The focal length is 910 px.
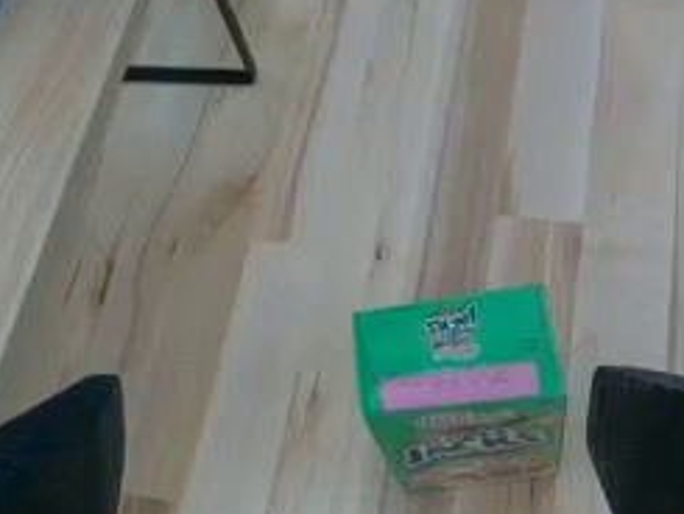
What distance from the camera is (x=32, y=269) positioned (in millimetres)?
346

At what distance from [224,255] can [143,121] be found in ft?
0.385

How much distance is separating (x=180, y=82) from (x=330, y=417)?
0.246m

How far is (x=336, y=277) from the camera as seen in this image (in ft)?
1.609

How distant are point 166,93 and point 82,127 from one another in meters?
0.204

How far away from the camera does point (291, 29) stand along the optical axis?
57.8 centimetres

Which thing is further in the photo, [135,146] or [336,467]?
[135,146]

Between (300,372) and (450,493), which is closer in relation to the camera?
(450,493)

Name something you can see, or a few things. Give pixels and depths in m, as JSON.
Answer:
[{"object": "green box", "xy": [456, 389], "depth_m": 0.323}]

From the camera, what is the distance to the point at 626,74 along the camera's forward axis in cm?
52.0

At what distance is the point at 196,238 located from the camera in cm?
51.7

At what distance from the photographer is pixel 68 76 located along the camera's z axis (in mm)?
389

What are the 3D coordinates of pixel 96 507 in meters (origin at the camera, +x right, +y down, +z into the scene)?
(-0.026, 0.026, 0.093)

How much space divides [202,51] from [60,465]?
52.8 cm

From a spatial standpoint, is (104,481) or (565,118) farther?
(565,118)

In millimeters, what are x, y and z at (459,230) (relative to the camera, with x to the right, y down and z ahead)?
(61, -14, 492)

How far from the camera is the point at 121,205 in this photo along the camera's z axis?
0.537 m

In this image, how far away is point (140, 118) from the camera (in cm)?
56.6
